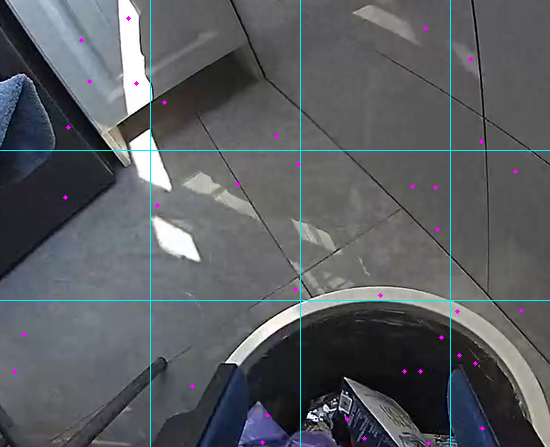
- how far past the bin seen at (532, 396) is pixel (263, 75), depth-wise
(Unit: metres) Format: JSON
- {"value_m": 0.880}
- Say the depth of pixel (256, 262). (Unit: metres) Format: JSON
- {"value_m": 0.752}
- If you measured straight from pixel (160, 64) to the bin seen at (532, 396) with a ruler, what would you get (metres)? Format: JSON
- {"value_m": 0.975}
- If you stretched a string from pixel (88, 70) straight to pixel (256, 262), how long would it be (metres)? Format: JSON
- {"value_m": 0.577}
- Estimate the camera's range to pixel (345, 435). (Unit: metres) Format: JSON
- {"value_m": 0.376}
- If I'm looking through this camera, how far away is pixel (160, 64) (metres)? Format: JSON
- {"value_m": 0.974}
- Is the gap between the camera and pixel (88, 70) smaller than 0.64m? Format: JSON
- {"value": false}
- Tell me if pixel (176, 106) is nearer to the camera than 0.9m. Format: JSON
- {"value": false}
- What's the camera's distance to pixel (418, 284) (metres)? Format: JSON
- {"value_m": 0.613}
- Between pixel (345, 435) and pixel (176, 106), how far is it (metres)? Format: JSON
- {"value_m": 1.015}
